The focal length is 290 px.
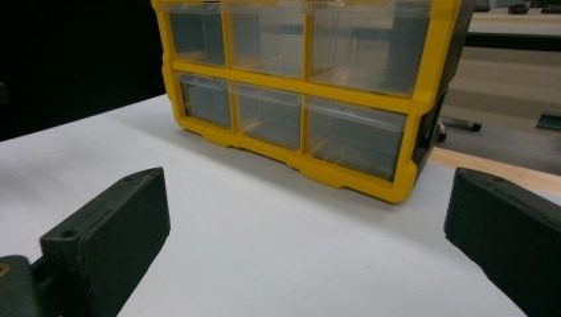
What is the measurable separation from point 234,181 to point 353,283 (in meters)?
0.19

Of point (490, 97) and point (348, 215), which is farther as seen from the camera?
point (490, 97)

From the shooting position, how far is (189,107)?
48.6 cm

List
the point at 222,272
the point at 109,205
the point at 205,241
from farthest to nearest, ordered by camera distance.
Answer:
the point at 205,241 → the point at 222,272 → the point at 109,205

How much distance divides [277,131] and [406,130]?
0.17 meters

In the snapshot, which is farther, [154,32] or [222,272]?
[154,32]

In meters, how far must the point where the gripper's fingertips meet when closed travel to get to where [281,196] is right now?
0.23

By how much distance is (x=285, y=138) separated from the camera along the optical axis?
1.254 ft

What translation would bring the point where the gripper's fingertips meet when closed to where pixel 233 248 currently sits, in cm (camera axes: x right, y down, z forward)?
(-5.1, 7.6, 15.5)

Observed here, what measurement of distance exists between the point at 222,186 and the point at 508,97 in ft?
4.12

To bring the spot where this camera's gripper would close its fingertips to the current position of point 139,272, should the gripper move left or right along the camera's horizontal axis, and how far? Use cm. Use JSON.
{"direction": "left", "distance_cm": 4.6}

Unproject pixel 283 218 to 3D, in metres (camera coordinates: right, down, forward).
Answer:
(0.005, 0.063, 0.304)

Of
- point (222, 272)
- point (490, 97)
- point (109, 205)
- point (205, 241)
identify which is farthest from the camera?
point (490, 97)

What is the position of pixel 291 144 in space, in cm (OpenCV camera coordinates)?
(1.7, -1.9, 38.0)

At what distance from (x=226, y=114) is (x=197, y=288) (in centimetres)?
26.6

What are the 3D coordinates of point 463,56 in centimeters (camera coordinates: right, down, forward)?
(72.6, -40.7, 112.0)

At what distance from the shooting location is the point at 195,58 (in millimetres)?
424

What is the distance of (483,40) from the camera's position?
2.810 feet

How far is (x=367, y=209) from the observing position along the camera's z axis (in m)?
0.32

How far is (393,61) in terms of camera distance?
0.860 feet

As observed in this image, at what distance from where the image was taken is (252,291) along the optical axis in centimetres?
22.9

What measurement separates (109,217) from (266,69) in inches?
12.46

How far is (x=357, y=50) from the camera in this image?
0.912 feet

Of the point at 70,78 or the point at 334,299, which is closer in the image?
the point at 334,299

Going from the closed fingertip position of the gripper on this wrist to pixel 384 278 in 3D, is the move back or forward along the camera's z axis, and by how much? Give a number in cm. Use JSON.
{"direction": "forward", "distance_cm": 12.5}

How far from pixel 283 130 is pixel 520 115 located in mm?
1207

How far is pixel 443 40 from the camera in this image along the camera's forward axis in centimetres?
22.5
